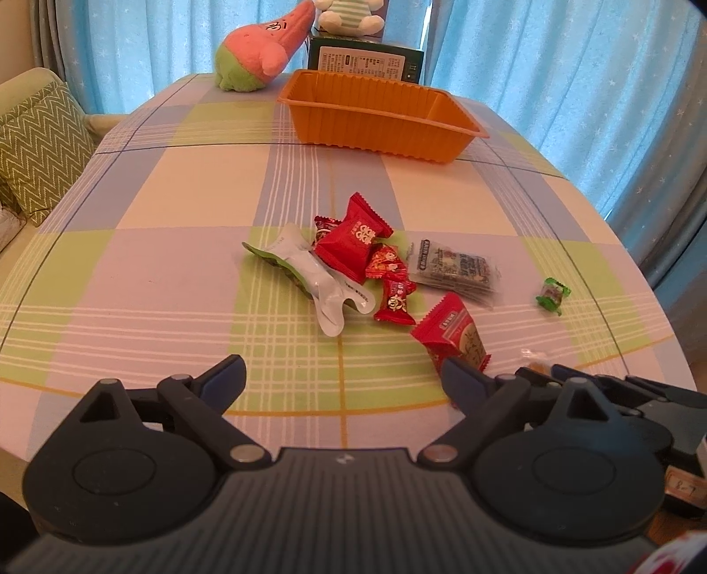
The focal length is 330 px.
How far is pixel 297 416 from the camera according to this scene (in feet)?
0.616

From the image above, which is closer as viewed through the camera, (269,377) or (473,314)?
(269,377)

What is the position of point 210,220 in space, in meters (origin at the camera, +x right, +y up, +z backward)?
(-0.126, 0.056, -0.292)

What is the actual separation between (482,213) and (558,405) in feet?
1.086

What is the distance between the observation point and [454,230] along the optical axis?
0.330 metres

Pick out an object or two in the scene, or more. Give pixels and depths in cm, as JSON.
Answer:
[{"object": "red packet", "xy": [455, 336], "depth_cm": 19.2}, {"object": "dark printed box", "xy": [367, 62], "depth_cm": 48.0}]

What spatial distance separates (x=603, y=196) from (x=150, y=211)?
119.7 centimetres

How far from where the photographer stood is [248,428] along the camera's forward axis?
0.178 metres

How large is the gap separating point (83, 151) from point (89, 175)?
768 millimetres

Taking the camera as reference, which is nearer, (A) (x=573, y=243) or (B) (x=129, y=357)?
(B) (x=129, y=357)

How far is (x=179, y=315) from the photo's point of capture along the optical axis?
22.2 centimetres

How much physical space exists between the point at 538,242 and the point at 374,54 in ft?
1.339

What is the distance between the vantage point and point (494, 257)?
31.2 centimetres

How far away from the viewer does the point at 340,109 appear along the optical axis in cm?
34.4

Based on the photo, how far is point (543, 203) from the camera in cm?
41.0

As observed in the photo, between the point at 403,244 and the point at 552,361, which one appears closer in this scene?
the point at 552,361

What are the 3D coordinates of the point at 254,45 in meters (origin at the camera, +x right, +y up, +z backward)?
(-0.164, 0.430, -0.478)

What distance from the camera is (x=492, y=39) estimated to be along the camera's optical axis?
2.108ft
